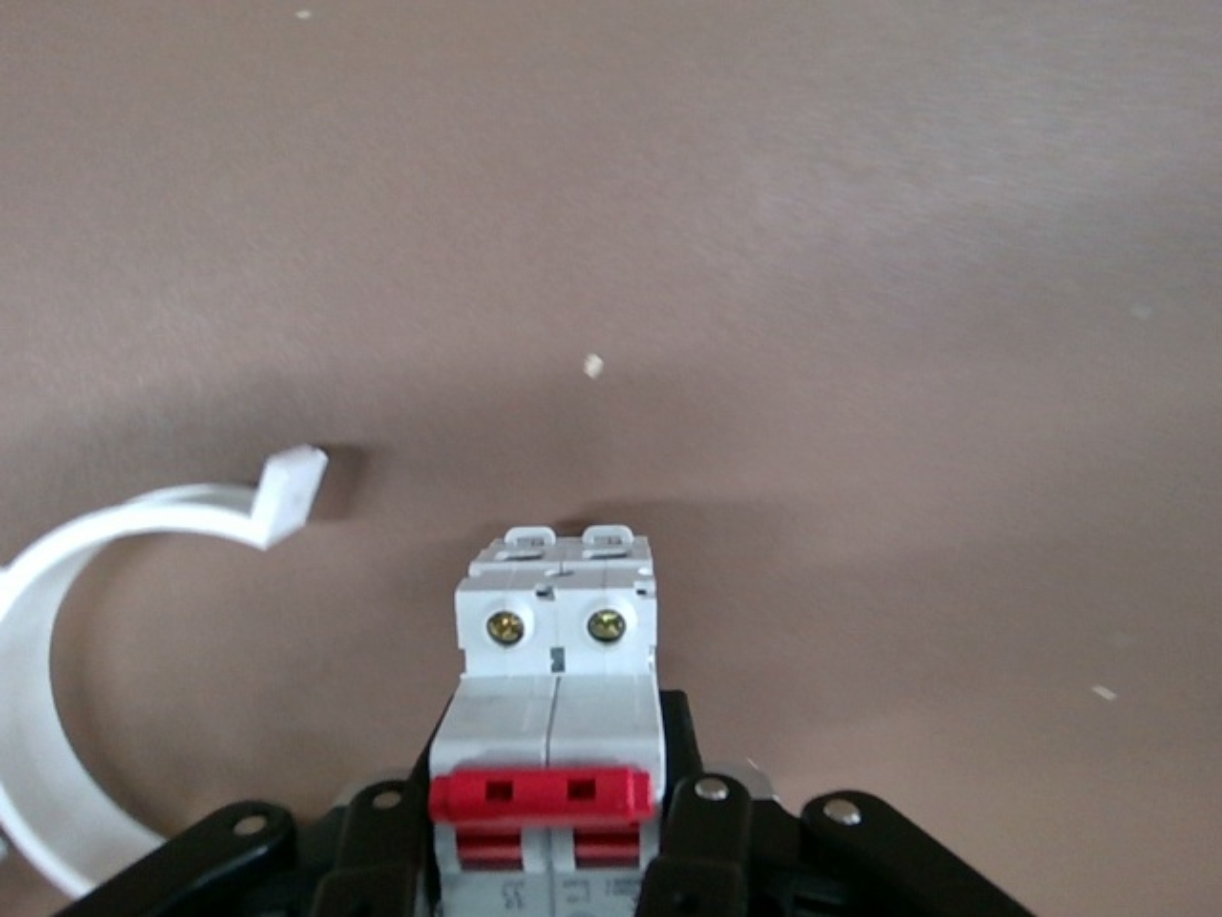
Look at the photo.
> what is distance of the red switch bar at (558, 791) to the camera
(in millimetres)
approximately 106 mm
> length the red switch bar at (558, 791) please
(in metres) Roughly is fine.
approximately 0.03 m
